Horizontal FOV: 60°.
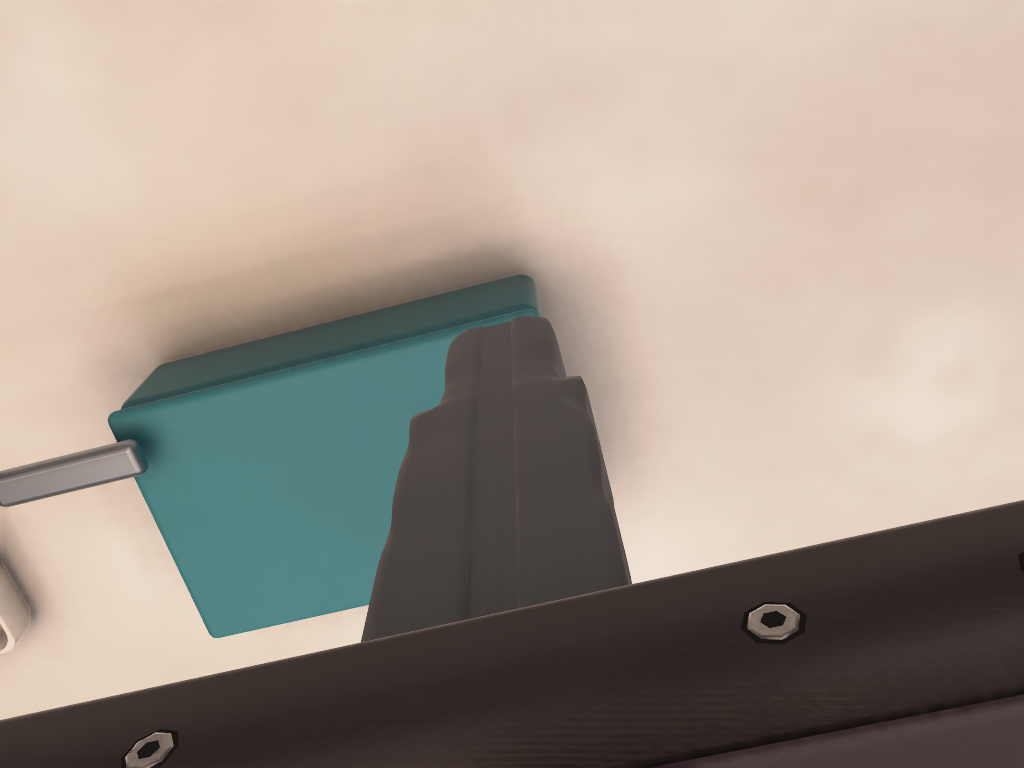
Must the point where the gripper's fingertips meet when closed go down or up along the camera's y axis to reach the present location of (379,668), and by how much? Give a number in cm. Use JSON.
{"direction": "down", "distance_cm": 2.6}

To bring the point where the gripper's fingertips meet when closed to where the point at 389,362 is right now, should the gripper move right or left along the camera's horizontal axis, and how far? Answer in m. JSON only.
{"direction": "left", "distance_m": 0.037}

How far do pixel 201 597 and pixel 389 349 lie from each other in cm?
11.3

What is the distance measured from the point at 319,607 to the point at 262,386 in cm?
8.3

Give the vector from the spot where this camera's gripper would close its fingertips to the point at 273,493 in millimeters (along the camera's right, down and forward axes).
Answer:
(-77, 37, 101)

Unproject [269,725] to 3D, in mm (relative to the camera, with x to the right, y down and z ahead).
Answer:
(-19, 27, 70)

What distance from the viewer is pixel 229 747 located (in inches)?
2.73

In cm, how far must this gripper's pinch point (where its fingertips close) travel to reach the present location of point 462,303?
10.6

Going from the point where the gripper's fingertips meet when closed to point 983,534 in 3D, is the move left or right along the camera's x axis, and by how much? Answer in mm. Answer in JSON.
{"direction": "right", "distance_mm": 37}

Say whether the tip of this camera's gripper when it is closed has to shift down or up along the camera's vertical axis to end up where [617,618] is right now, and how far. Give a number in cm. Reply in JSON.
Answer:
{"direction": "down", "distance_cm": 2.1}

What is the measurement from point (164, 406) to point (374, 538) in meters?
0.079

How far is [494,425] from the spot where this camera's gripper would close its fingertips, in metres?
0.050

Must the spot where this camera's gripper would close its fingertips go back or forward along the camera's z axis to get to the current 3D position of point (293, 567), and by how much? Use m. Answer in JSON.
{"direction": "forward", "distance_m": 0.112}

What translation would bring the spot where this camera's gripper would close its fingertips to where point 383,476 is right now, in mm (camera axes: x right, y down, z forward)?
(-41, 32, 99)

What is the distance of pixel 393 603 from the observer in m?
0.100

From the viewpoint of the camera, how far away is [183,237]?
0.299m

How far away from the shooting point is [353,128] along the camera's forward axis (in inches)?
11.25

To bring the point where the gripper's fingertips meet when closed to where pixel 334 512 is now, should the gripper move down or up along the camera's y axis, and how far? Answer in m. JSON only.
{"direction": "down", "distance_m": 0.044}

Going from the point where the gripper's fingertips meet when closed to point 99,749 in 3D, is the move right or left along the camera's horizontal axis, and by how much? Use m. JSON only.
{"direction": "left", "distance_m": 0.034}

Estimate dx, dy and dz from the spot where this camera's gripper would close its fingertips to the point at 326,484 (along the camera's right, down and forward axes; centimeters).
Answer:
(-6.0, 3.4, 10.0)
